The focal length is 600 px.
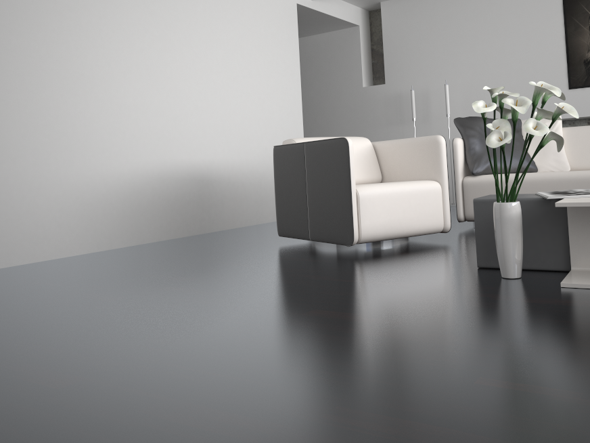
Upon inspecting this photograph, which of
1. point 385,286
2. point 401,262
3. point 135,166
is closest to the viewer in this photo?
point 385,286

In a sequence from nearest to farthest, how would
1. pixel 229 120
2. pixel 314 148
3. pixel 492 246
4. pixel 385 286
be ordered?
pixel 385 286, pixel 492 246, pixel 314 148, pixel 229 120

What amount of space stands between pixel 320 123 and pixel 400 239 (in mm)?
4308

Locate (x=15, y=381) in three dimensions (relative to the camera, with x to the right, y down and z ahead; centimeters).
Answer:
(-70, 39, 156)

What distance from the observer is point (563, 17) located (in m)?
5.93

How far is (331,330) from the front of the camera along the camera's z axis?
72.8 inches

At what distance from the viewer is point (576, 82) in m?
5.94

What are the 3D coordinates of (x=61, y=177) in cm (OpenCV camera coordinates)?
(-153, -29, 392)

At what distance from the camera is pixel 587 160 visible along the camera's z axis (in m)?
4.30

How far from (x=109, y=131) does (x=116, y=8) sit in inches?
35.8

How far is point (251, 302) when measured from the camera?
2305 millimetres

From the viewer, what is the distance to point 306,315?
81.0 inches

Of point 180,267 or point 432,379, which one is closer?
point 432,379

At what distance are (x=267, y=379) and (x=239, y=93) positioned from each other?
424cm

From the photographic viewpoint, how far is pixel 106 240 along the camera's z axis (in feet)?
13.9

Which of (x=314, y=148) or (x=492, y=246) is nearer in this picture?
(x=492, y=246)

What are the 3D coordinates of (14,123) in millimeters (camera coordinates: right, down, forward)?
(-1725, -601, 3641)

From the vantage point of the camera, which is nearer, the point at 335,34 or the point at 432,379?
the point at 432,379

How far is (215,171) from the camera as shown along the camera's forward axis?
5132 millimetres

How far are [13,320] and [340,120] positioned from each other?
5.81 metres

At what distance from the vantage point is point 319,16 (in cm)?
672

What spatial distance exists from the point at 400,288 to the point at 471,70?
15.9ft

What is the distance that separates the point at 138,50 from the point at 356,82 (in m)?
3.60
